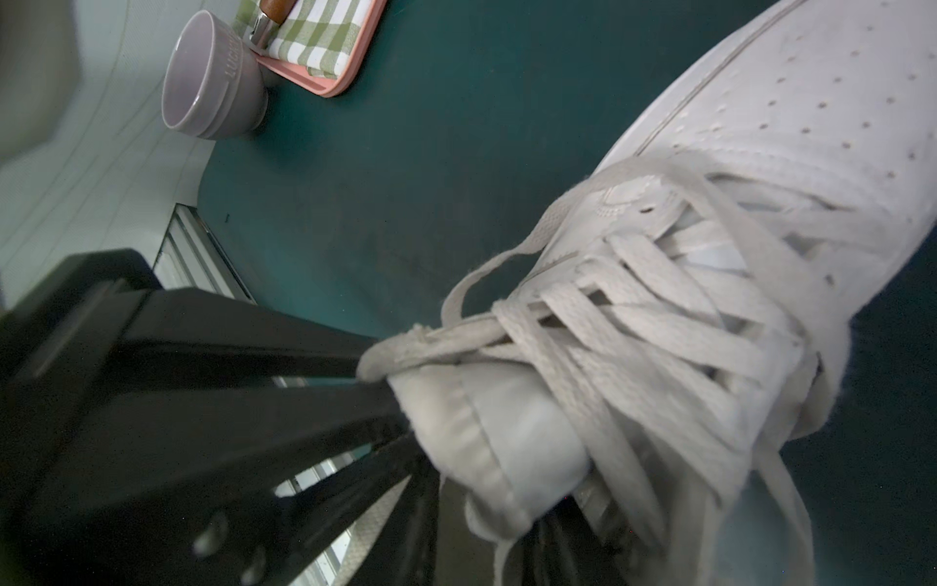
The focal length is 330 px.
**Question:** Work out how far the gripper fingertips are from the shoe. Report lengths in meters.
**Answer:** 0.060

